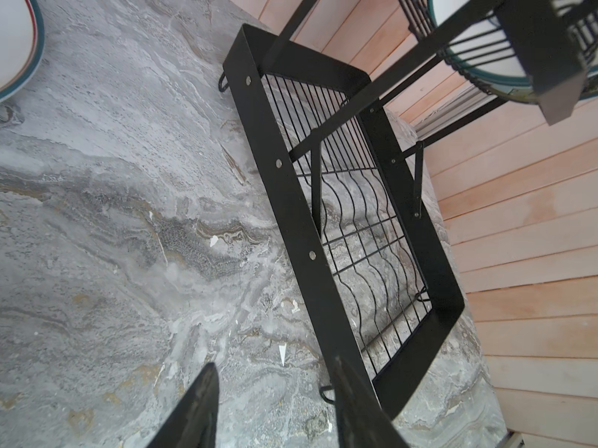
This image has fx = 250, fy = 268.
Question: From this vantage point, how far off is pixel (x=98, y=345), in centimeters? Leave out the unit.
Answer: 16.6

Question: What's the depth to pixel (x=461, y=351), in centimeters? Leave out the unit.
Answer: 52.2

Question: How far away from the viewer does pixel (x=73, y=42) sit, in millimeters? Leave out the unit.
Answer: 220

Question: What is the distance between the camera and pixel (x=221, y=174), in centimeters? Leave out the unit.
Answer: 28.1

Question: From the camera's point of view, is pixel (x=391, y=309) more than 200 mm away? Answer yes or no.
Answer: Yes.

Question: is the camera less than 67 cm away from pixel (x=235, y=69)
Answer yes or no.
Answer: Yes.

